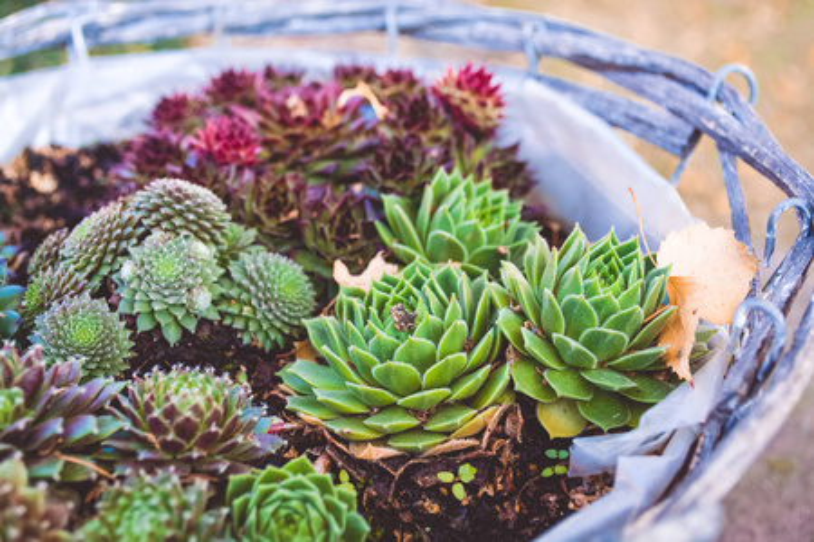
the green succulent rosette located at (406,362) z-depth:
14 inches
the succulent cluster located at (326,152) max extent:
7 inches
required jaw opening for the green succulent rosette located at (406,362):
3 inches
